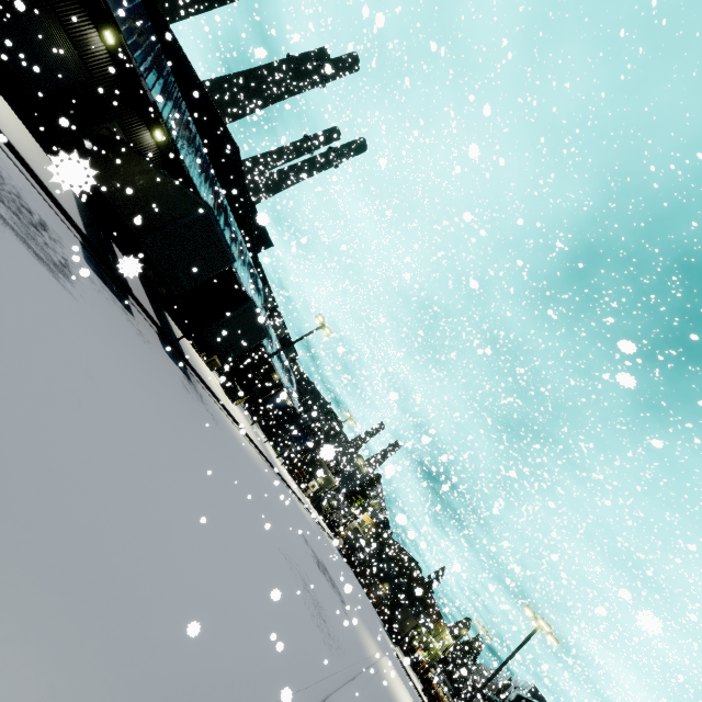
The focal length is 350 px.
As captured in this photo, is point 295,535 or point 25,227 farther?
point 295,535

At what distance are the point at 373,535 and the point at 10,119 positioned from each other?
65.8 metres

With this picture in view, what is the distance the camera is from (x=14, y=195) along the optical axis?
8977 millimetres

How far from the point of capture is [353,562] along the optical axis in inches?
2386

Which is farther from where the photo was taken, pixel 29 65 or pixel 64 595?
pixel 29 65

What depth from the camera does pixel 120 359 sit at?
9.24 metres

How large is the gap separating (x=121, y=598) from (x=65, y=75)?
27652 mm

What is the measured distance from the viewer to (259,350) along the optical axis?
48844mm

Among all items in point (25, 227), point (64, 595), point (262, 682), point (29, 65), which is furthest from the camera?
point (29, 65)

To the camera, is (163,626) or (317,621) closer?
(163,626)

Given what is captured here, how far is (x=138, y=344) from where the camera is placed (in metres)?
12.0

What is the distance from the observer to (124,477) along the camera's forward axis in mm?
5828

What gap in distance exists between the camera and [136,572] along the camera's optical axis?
4.67 metres

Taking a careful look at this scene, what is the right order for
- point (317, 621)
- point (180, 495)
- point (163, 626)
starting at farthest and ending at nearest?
point (317, 621)
point (180, 495)
point (163, 626)

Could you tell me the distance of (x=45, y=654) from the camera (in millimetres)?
2893

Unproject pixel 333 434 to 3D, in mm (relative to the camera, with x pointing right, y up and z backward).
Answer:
(-2818, -13910, -58188)

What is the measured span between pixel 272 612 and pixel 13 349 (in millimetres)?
8163

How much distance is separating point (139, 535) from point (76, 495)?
128 cm

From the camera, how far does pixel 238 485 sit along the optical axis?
13898 mm

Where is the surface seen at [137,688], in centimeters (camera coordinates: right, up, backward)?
(-217, -343, -357)

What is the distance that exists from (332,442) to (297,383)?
13.1 metres

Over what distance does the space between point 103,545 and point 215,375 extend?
27.2m

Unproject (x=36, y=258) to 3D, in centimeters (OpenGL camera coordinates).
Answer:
(-706, 208, -789)
